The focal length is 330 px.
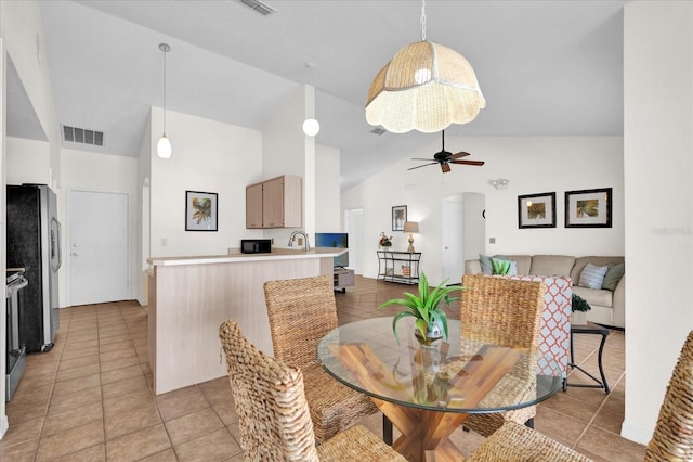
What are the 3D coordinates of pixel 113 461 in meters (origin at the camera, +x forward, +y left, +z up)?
(1.69, 1.20, -1.19)

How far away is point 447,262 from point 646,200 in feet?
18.5

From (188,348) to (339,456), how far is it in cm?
197

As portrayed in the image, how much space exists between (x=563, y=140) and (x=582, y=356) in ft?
12.0

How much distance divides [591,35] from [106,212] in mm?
6895

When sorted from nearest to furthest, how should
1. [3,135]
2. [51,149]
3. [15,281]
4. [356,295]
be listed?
1. [3,135]
2. [15,281]
3. [51,149]
4. [356,295]

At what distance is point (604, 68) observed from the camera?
301 cm

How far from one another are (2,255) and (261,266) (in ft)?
5.33

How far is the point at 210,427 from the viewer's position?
2.00 metres

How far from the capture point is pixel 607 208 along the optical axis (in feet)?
16.1

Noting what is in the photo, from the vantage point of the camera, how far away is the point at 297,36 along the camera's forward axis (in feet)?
11.0

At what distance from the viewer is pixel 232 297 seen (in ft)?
9.16

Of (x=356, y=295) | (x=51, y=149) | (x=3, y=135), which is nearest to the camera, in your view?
(x=3, y=135)

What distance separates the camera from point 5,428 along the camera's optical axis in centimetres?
193

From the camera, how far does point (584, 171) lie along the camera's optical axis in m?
5.16

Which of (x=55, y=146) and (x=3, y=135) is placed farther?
(x=55, y=146)

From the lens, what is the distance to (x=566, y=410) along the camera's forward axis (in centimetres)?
221

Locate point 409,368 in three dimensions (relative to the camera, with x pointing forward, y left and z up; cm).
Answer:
(134, -26, -56)

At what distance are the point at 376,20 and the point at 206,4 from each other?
1566 millimetres

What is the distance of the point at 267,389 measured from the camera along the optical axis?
1.97ft

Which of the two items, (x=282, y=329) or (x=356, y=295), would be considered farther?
(x=356, y=295)

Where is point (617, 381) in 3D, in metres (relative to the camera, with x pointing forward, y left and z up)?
(2.64, -2.19, -1.21)

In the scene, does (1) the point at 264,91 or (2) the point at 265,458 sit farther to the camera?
(1) the point at 264,91
